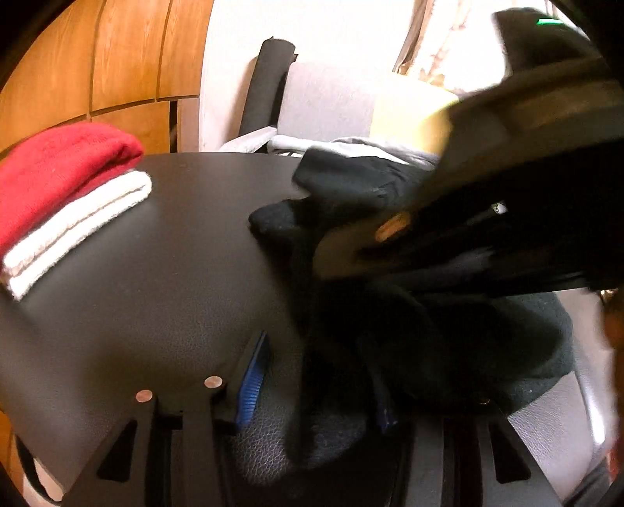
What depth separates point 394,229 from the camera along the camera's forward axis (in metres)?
0.07

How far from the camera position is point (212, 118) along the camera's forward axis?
1049mm

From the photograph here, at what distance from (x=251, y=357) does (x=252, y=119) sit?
1.08 m

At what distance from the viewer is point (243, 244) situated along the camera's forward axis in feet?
0.64

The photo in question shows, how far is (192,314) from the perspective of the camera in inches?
5.32

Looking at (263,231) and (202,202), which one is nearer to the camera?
(263,231)

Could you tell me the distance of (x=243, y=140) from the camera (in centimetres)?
59.8

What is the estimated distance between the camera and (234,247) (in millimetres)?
192

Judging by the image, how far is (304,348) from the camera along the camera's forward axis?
0.425 ft

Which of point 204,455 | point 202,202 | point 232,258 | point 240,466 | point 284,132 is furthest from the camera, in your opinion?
point 284,132

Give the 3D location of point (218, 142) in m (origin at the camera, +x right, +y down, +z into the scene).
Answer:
(-0.526, -0.734, 1.140)

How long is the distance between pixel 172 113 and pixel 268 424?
115.5cm

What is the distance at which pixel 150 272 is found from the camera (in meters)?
0.16

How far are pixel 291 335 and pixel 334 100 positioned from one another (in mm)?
954

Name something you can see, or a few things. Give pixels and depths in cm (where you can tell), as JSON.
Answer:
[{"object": "chair", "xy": [332, 105], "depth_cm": 77.3}, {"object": "black sweater", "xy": [449, 343]}, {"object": "dark round table", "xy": [156, 273], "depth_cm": 15.6}, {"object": "folded red garment", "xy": [59, 172]}]

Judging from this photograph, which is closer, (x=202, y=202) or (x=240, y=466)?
(x=240, y=466)

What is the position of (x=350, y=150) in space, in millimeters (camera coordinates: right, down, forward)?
(127, -401, 706)

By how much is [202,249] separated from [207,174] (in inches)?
8.12
